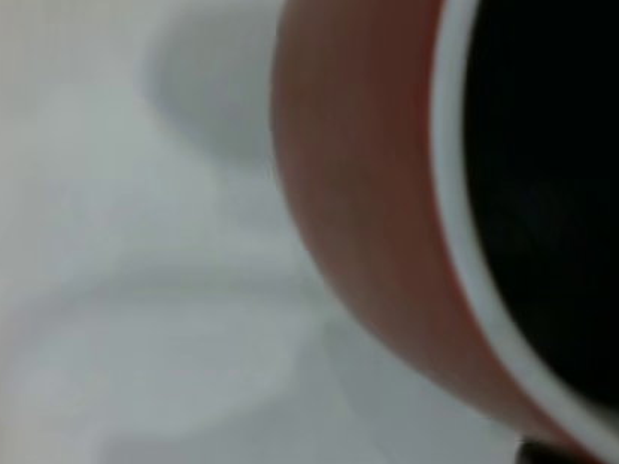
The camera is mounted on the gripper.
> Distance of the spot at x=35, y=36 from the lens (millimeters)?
I'd estimate 171 millimeters.
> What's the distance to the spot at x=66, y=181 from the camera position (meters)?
It's about 0.175 meters away.
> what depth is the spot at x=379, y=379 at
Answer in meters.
Maybe 0.191 meters.
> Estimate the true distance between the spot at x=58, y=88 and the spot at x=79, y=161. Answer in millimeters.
approx 14 millimeters
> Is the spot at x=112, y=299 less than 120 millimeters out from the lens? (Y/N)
N.
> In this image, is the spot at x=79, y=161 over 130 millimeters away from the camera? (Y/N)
Y.
